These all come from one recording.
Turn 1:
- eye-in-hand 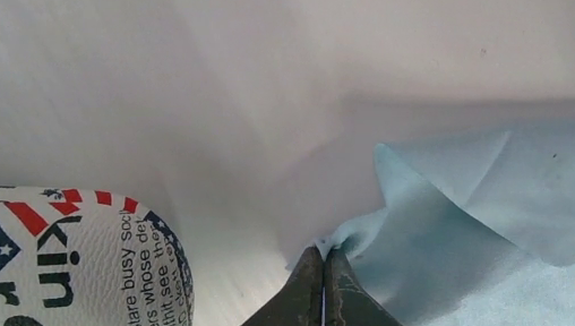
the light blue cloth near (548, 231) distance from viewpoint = 13.9 cm
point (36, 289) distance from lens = 12.0 cm
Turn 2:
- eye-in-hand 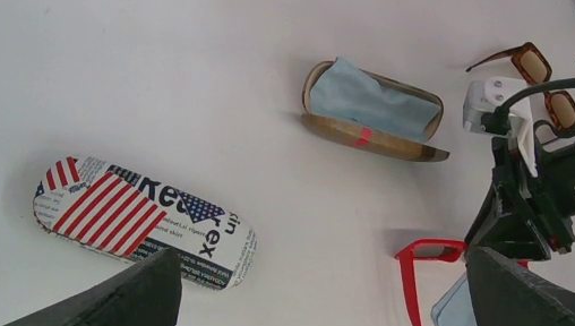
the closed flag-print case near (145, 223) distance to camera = 35.3 cm
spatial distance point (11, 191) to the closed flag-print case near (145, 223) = 10.0 cm
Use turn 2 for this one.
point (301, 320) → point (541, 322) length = 32.3 cm
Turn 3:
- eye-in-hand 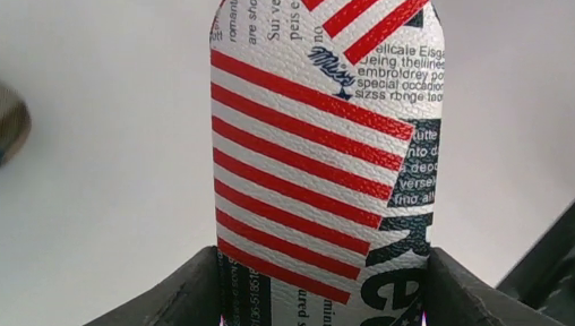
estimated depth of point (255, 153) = 12.6 cm
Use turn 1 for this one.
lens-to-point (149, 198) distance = 15.3 cm
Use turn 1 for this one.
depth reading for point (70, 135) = 14.8 cm
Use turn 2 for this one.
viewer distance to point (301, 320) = 39.6 cm
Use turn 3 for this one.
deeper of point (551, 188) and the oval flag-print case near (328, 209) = Point (551, 188)
